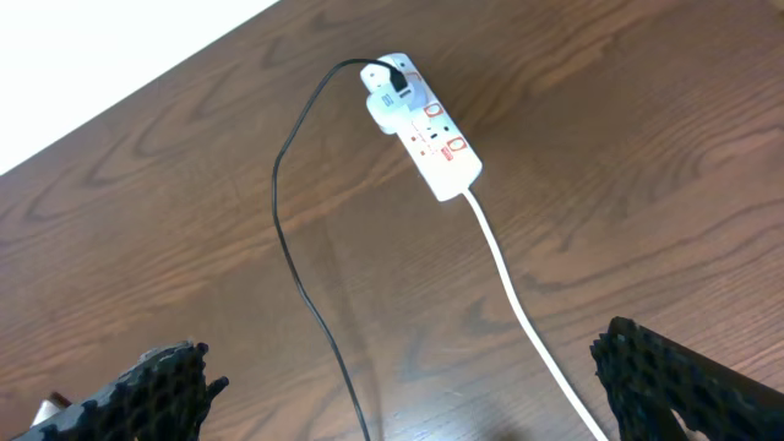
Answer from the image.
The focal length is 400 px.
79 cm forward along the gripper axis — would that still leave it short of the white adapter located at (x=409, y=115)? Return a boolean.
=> False
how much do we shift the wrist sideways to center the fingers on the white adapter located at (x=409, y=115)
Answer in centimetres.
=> 2.3 cm to the right.
